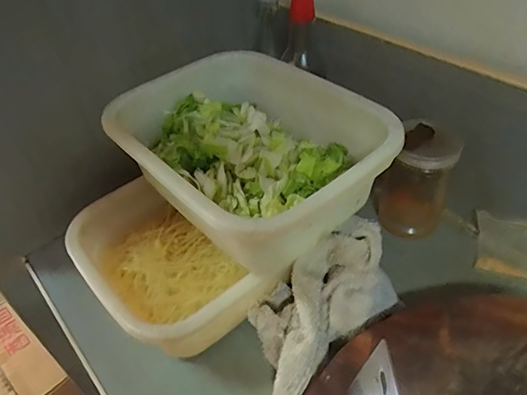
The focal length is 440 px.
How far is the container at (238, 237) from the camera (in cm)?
49.2
